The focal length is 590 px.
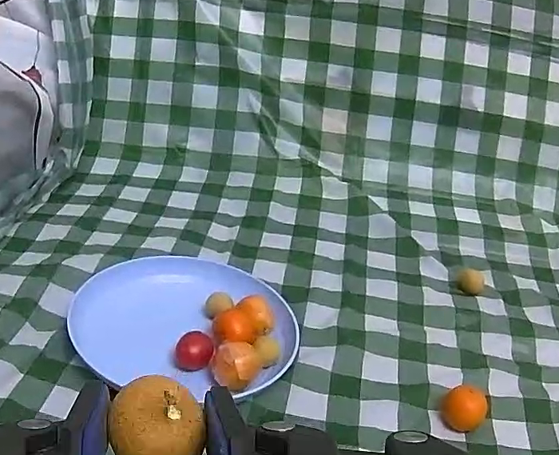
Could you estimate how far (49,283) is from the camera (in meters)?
0.529

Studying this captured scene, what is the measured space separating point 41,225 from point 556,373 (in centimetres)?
56.9

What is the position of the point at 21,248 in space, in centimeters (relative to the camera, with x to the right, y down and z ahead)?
(-27.1, 2.1, 58.7)

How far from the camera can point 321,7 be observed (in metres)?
0.746

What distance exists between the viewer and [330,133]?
78.6 centimetres

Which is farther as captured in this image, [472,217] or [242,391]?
[472,217]

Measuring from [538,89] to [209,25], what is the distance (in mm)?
449

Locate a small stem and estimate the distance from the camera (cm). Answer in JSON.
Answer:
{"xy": [172, 412], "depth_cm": 12.3}

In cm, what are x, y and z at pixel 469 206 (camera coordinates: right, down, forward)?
(25.1, -2.9, 76.0)

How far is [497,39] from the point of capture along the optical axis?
0.733m

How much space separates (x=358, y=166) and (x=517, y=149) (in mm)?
226

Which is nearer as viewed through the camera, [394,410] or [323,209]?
[394,410]

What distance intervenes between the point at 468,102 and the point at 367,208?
0.205 metres

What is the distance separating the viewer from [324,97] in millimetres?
777

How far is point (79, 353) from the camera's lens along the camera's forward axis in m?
0.432

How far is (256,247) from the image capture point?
651 millimetres

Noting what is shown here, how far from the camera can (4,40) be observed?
72.7 centimetres

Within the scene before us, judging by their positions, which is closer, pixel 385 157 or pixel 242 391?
pixel 242 391
